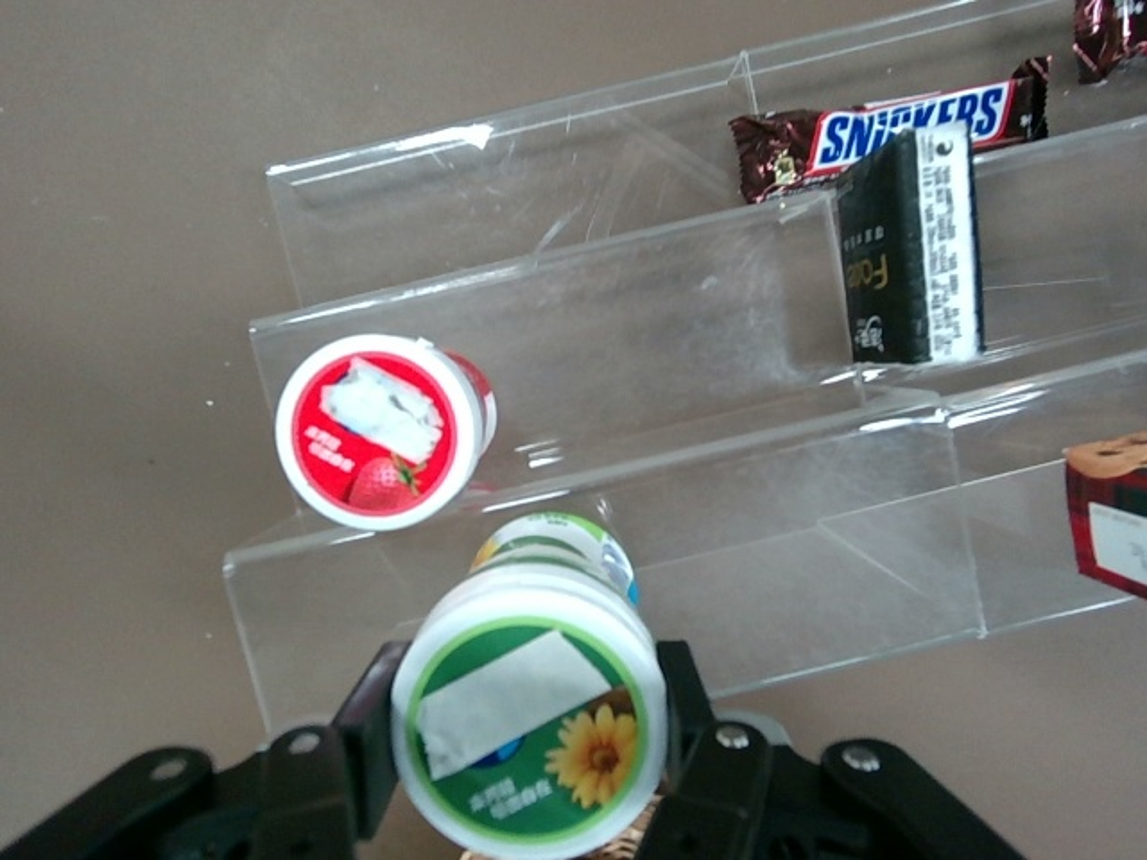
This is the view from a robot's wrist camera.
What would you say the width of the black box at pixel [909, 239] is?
approx. 4.7 centimetres
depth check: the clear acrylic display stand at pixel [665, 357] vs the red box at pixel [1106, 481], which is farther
the clear acrylic display stand
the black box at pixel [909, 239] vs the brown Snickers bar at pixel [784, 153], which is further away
the brown Snickers bar
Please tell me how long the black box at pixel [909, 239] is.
approx. 7.1 centimetres
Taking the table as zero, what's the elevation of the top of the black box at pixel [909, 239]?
approx. 14.3 centimetres
